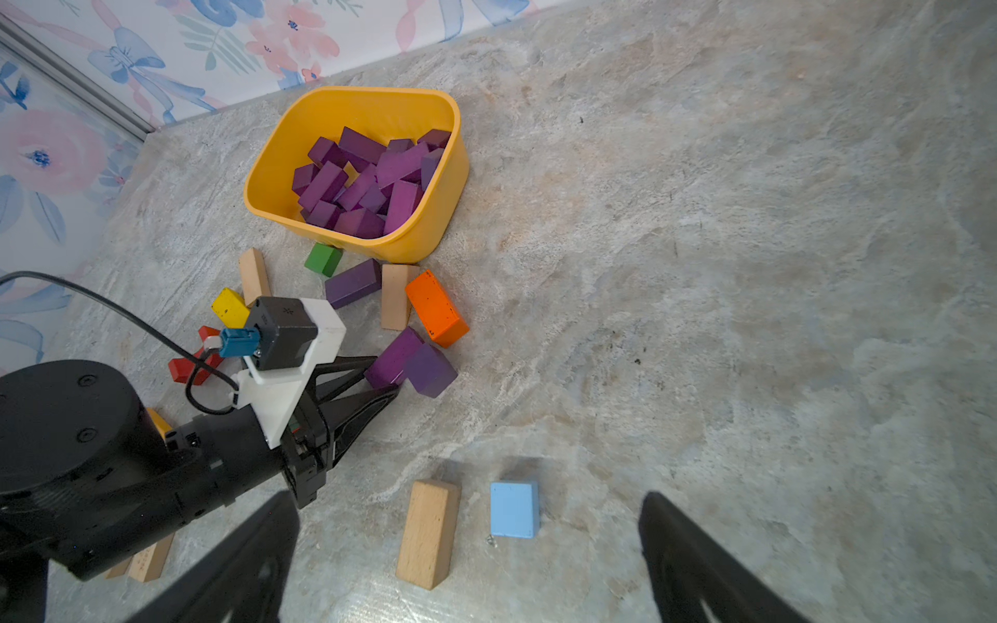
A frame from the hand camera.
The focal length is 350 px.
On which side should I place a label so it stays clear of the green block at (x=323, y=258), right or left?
Right

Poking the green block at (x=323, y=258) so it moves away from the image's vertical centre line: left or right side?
Right

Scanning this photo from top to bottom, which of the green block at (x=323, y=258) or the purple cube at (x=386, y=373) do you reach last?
The purple cube

